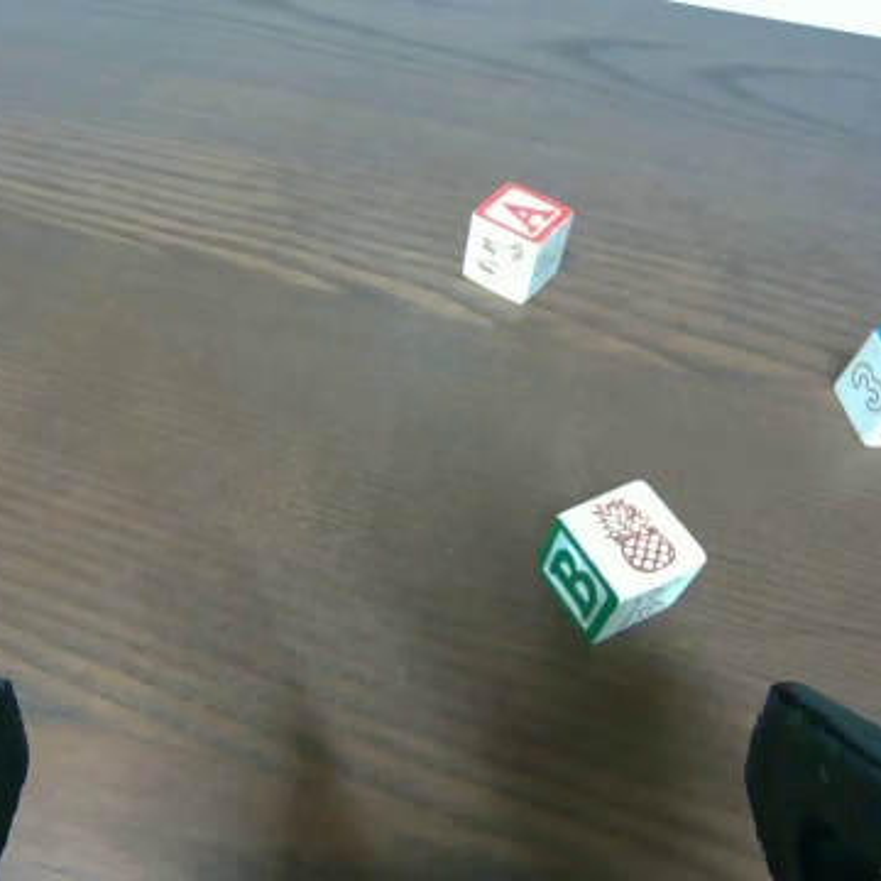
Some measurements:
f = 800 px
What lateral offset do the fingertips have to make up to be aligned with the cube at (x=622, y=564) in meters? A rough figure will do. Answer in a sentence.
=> The lateral move that lines the hand up with the cube at (x=622, y=564) is 0.06 m right.
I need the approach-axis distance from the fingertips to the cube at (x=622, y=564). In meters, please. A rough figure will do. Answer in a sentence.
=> The forward offset of the cube at (x=622, y=564) from the gripper's fingertips along the approach axis is 0.10 m.
